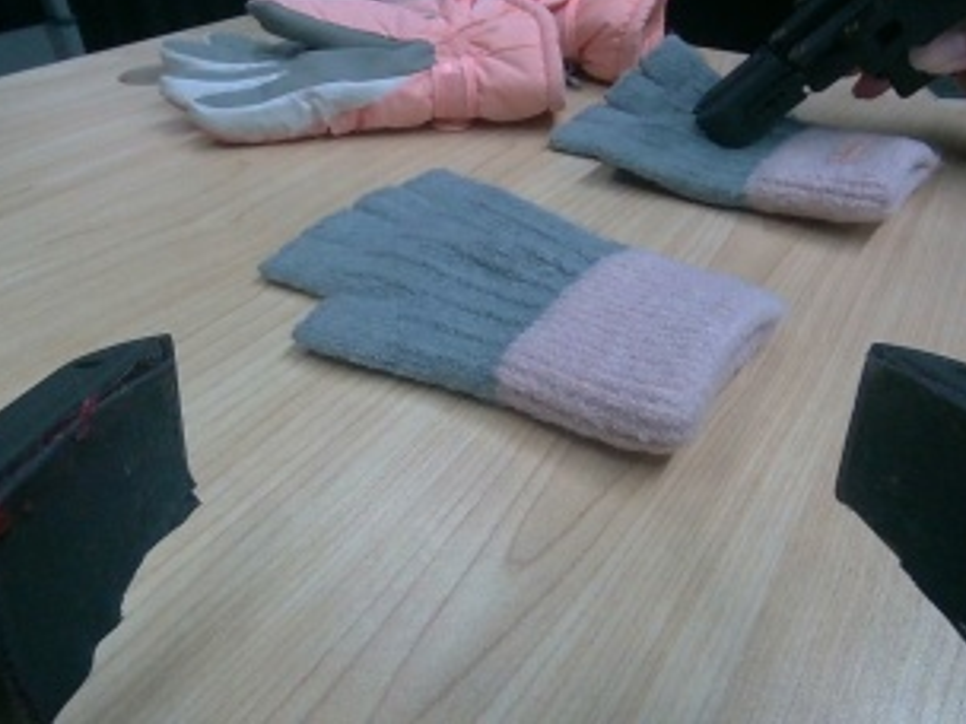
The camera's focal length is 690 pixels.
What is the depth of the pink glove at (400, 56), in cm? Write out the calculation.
True size ≈ 20.2 cm
Opposite edges: (162, 76), (558, 44)
Size in pixels = sqrt((558 - 162)^2 + (76 - 44)^2) = 397 px
Distance = focal length * true size / size in pixels = 690 * 20.2 / 397 = 35.1 cm
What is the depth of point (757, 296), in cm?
19.8
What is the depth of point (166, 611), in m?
0.142
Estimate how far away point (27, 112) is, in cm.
39.6
